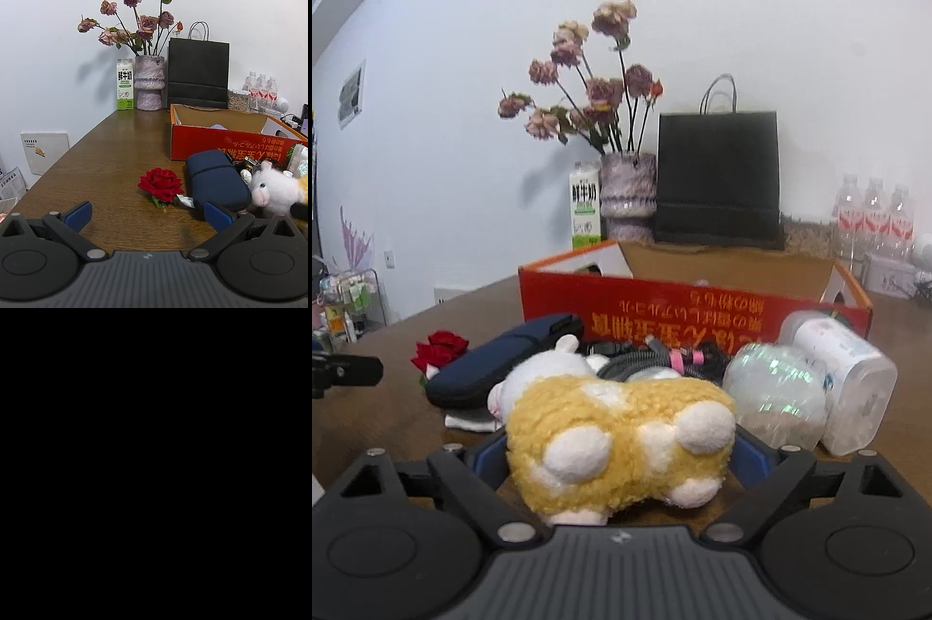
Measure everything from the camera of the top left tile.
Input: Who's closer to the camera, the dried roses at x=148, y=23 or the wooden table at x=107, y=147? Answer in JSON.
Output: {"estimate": "wooden table"}
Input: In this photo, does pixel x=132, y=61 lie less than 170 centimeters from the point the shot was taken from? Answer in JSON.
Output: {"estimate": true}
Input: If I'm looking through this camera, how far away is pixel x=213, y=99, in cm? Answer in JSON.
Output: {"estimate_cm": 70.9}
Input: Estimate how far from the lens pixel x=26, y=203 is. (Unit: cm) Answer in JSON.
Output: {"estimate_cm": 22.0}
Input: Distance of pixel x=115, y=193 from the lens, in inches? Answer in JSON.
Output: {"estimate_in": 10.2}
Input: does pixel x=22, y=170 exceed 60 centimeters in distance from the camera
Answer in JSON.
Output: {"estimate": true}
